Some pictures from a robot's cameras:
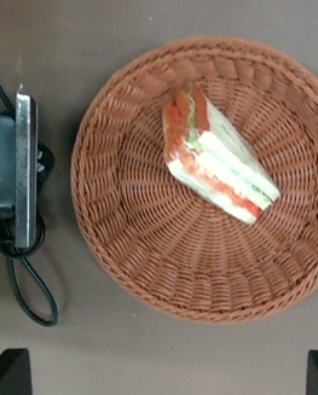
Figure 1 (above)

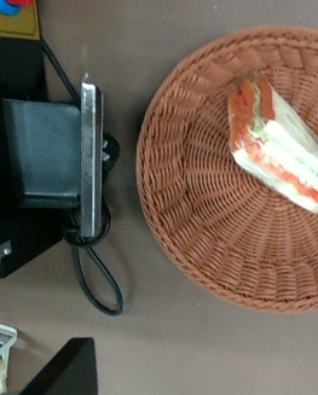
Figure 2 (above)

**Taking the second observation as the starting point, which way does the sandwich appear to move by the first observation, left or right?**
Left

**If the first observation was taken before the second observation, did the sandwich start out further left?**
Yes

